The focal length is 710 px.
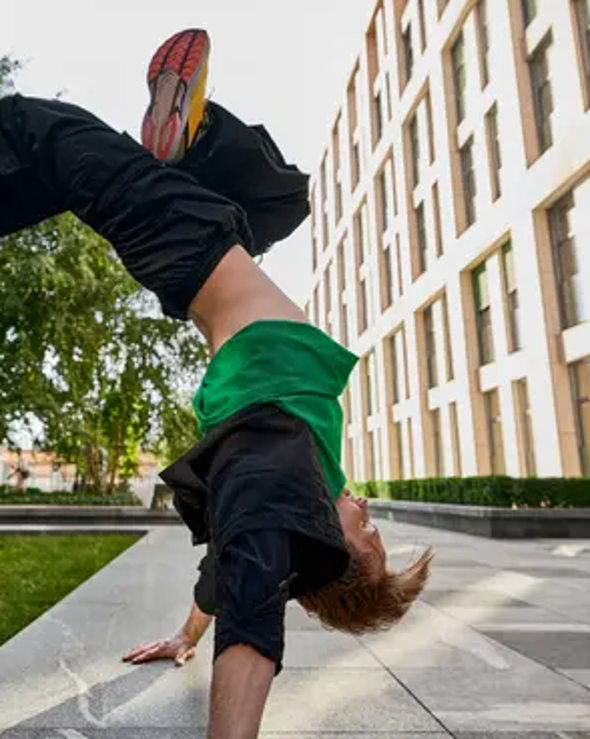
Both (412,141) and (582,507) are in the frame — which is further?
(412,141)

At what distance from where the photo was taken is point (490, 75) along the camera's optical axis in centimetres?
2003

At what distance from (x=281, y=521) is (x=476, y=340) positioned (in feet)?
68.6

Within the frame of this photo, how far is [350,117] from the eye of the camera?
36.6 meters

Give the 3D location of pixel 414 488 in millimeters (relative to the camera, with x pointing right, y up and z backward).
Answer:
(2864, -2888, -17967)

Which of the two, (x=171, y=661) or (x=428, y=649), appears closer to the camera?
(x=171, y=661)

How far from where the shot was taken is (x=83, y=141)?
1881mm

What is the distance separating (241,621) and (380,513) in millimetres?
20139

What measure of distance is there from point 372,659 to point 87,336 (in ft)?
48.0

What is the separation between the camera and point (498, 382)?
64.4ft

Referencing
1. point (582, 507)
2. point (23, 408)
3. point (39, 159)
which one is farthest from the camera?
point (23, 408)

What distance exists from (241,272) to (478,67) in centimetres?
2155

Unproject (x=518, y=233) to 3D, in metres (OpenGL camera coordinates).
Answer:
(5.45, 3.37, -17.92)

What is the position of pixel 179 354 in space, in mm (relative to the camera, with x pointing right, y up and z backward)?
(-3752, 507, -22586)

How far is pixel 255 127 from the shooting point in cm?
242

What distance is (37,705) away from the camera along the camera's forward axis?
212cm

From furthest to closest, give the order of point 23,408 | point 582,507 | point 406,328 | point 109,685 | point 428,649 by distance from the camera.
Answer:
point 406,328 → point 23,408 → point 582,507 → point 428,649 → point 109,685

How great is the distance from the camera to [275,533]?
1500 millimetres

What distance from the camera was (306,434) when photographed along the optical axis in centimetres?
165

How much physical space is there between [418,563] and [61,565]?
17.9 feet

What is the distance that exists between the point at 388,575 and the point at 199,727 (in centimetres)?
68

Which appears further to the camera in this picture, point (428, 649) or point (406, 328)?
point (406, 328)

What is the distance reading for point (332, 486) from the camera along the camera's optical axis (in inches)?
73.1
